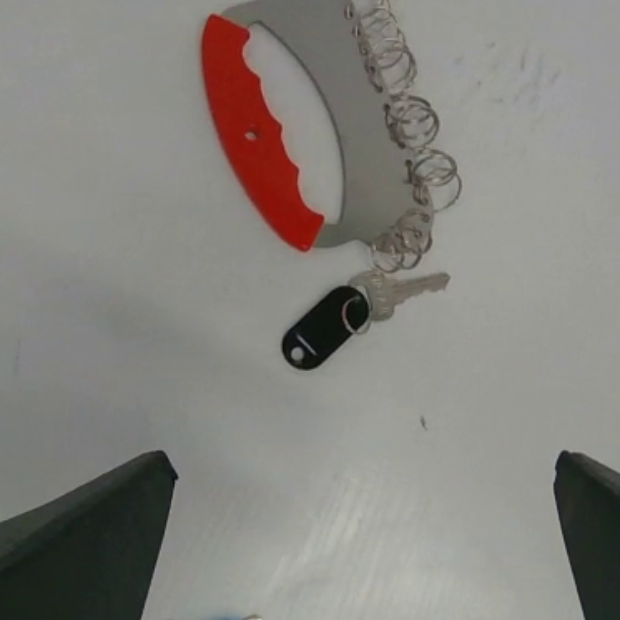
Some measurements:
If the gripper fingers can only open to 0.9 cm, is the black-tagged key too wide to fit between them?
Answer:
yep
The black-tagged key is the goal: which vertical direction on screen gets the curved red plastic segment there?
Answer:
down
